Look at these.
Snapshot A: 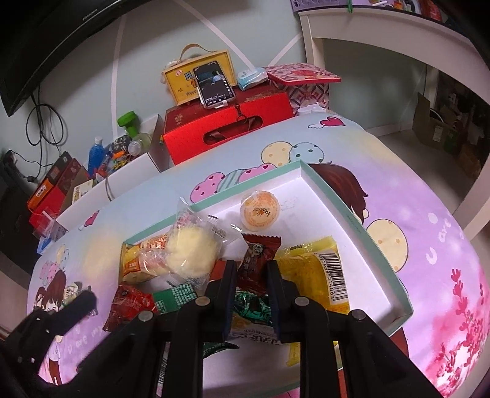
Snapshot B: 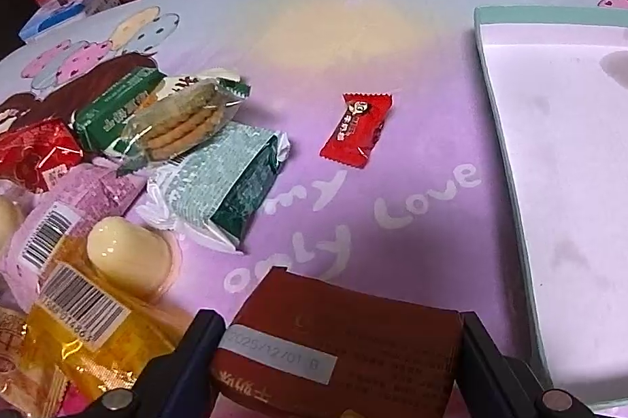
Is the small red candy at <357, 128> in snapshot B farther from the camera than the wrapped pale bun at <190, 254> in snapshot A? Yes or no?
yes
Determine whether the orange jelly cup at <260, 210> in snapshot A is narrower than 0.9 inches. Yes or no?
no
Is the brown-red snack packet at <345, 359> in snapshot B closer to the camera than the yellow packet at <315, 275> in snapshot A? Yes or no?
yes
